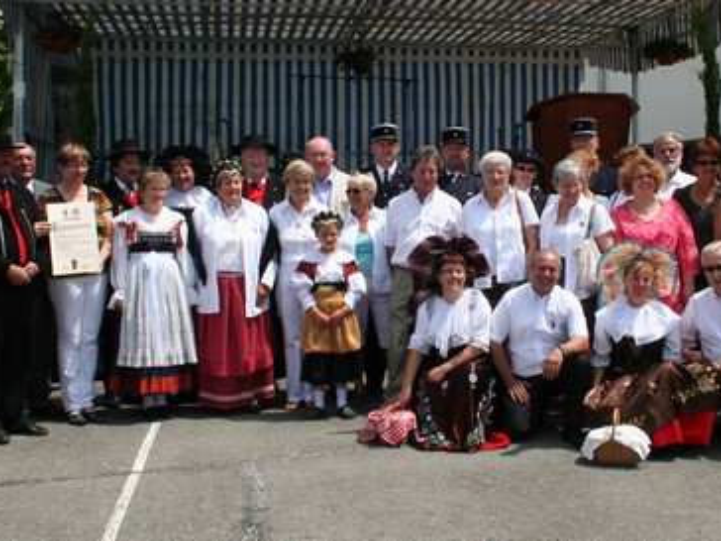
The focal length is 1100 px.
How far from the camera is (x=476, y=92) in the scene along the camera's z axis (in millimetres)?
15324

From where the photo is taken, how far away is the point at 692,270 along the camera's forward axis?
7.03 metres

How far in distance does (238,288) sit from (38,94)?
657 cm

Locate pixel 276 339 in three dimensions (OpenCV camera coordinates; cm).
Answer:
(-63, 52, 828)

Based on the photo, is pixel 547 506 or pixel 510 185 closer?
pixel 547 506

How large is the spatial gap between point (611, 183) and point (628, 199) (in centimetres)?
137

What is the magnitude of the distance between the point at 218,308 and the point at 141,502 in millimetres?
2400

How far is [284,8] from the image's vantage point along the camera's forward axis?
41.8 feet

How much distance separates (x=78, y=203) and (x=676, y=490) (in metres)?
4.36

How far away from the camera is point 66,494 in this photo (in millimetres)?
5686

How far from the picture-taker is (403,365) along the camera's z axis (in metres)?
7.60

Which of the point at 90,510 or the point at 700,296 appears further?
the point at 700,296

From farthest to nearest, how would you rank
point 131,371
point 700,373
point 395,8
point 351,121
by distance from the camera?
1. point 351,121
2. point 395,8
3. point 131,371
4. point 700,373

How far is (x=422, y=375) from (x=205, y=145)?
9064mm

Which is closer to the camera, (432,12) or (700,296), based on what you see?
(700,296)

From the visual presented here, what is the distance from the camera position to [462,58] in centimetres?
1516

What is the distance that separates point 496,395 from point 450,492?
1.38 m

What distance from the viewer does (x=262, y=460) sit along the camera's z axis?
6.29m

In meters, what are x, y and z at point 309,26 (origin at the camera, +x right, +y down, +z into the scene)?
(-0.64, -3.08, 13.97)

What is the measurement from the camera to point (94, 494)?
5669mm

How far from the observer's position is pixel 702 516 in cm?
499

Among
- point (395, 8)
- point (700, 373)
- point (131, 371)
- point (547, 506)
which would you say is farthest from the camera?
point (395, 8)

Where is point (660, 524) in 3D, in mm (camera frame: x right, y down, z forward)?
(1351, 1143, 4874)
